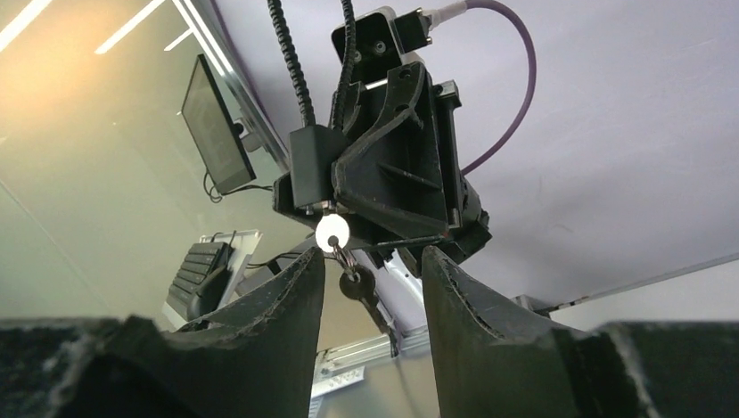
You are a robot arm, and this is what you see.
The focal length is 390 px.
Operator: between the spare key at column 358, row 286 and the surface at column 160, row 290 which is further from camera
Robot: The surface at column 160, row 290
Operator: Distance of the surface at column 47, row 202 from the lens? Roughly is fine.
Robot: 1.07 metres
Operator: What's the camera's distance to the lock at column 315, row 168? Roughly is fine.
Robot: 0.14 metres
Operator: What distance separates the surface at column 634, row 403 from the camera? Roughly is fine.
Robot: 0.03 metres
